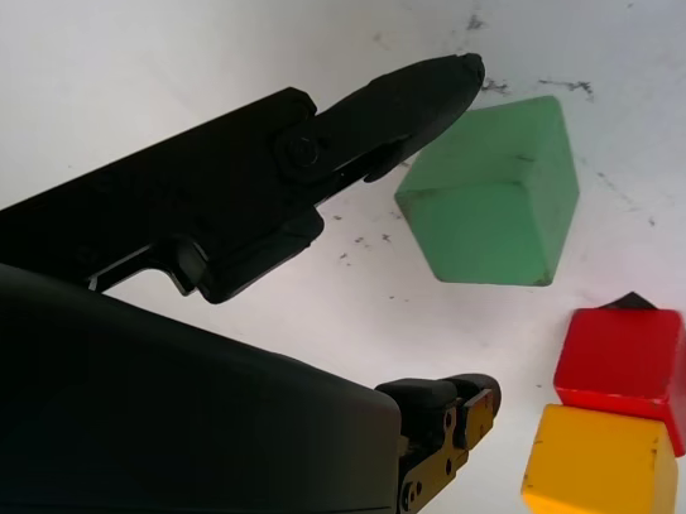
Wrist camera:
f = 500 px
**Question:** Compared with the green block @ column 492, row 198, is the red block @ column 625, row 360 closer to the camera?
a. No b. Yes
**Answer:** a. No

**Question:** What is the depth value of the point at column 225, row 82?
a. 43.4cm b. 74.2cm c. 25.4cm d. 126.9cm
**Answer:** c. 25.4cm

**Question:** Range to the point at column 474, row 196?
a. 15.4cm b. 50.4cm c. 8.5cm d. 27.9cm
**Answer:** a. 15.4cm

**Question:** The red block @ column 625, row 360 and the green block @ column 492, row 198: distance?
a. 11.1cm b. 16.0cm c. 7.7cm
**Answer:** a. 11.1cm

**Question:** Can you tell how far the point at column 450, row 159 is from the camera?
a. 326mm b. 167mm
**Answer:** b. 167mm

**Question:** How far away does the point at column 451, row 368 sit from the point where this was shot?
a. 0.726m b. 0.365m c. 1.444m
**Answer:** b. 0.365m

